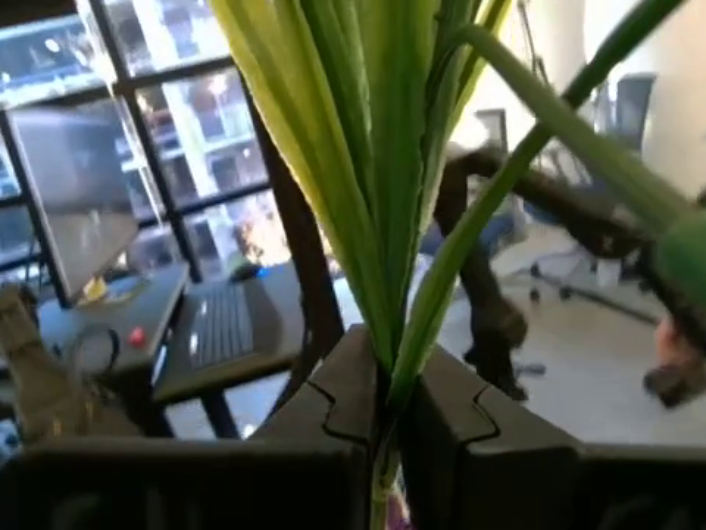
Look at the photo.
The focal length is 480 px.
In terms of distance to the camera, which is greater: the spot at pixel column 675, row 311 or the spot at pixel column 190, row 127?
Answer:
The spot at pixel column 190, row 127.
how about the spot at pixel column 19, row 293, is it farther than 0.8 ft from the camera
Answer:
Yes.
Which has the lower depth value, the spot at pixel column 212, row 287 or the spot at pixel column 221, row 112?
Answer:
The spot at pixel column 212, row 287.
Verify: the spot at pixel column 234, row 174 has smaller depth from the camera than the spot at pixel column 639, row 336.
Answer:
No.
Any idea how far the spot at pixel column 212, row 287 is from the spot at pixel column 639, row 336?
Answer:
6.8 ft.
